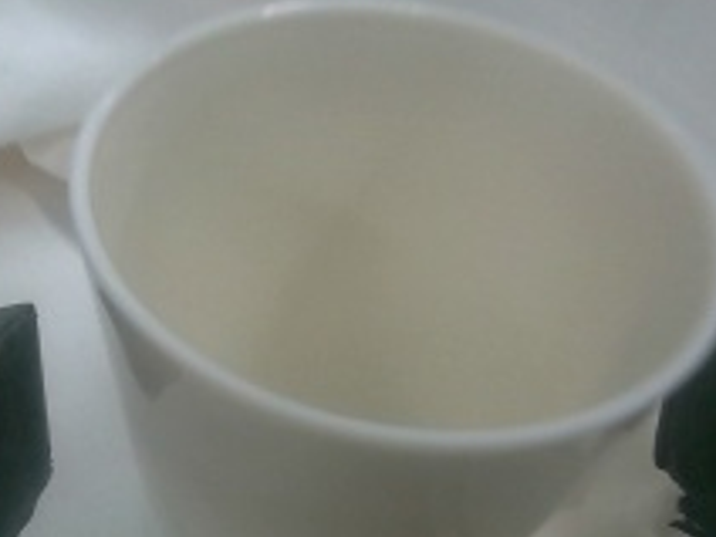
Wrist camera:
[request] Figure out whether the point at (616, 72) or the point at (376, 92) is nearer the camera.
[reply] The point at (376, 92).
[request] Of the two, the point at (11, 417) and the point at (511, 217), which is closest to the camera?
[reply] The point at (11, 417).
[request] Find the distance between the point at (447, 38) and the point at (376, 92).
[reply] About 1.3 cm.
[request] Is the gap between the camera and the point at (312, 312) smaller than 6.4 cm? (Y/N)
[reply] N.
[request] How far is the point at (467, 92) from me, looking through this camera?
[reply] About 11.1 cm.
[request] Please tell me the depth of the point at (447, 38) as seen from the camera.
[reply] About 10.7 cm.
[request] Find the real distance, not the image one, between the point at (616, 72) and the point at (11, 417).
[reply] About 14.5 cm.
